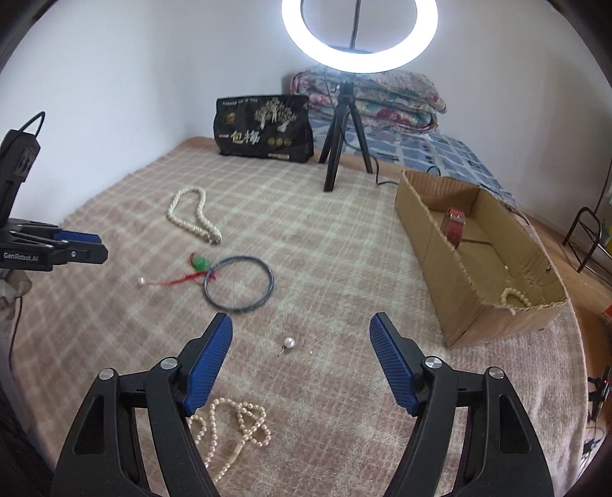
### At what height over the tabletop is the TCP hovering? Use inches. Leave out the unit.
2.3

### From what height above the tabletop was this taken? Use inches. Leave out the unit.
6.8

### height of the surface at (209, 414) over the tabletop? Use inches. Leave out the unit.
0.0

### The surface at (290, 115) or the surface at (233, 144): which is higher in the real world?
surface at (290, 115)

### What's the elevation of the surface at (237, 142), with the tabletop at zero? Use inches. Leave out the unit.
1.4

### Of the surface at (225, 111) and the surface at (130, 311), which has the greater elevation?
surface at (225, 111)

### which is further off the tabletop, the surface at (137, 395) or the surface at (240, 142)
surface at (137, 395)

